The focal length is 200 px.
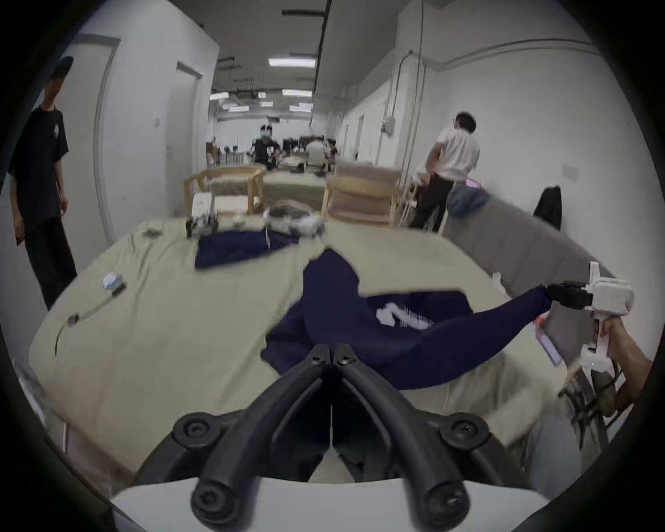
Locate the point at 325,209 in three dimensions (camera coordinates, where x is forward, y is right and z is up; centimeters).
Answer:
(135.5, -5.0, 40.7)

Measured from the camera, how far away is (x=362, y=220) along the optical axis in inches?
52.43

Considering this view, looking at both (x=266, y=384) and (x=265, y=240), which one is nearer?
(x=266, y=384)

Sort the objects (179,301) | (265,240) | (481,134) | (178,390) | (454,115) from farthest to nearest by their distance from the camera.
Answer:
(454,115) → (481,134) → (265,240) → (179,301) → (178,390)

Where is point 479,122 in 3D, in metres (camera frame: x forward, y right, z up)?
(1.713, 2.013, 1.985)

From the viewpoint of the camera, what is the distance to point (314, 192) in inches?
78.02

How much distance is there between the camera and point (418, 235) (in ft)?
3.531

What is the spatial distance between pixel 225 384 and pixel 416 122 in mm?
4215

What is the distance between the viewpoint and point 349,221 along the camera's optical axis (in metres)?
1.338

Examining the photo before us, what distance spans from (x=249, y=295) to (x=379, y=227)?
81.8 centimetres

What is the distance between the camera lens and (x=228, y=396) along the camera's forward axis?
26.2 centimetres

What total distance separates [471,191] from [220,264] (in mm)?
1232

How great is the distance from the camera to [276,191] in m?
1.907

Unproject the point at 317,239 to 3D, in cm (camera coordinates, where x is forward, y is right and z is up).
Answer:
(83.0, -6.4, 11.7)

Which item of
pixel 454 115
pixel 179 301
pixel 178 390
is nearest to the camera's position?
pixel 178 390

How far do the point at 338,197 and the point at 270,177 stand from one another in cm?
122.6

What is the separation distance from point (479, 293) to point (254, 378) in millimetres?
808

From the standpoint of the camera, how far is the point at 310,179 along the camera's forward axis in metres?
2.162

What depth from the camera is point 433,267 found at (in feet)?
2.500

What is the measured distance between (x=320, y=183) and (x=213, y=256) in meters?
1.691

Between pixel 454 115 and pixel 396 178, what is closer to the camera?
pixel 396 178

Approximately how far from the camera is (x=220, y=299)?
45.5 cm

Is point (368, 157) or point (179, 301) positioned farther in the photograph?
point (368, 157)
